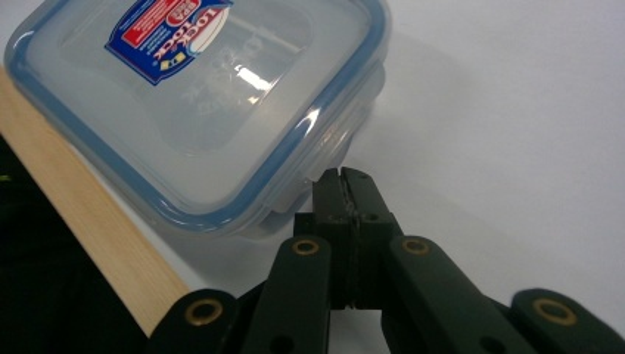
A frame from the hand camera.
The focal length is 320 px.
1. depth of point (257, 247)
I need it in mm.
~145 millimetres.
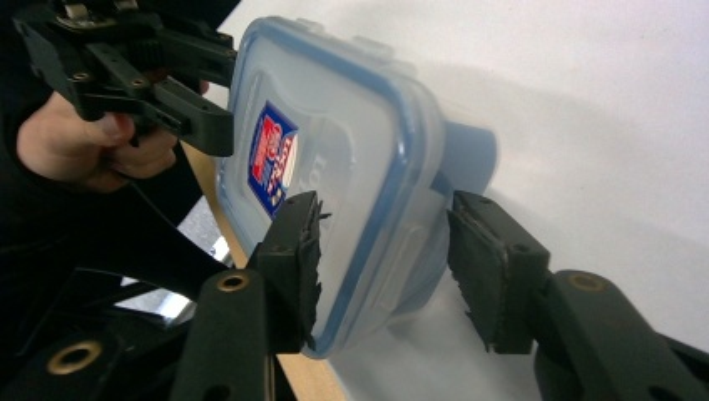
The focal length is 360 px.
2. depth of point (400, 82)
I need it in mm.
~90 millimetres.
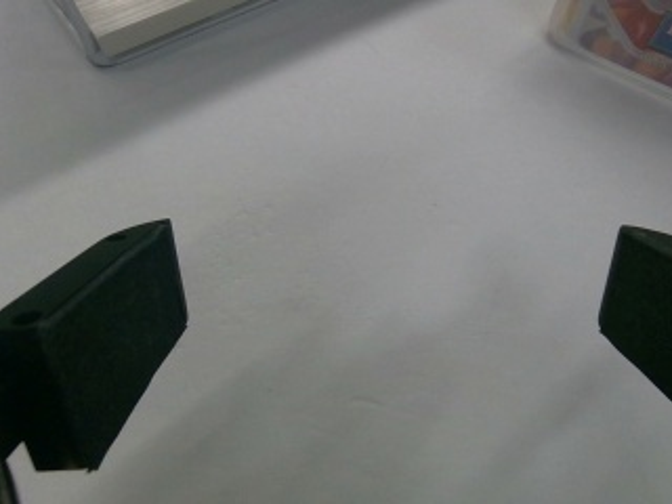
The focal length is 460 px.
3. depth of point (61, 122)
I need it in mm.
~183 millimetres.
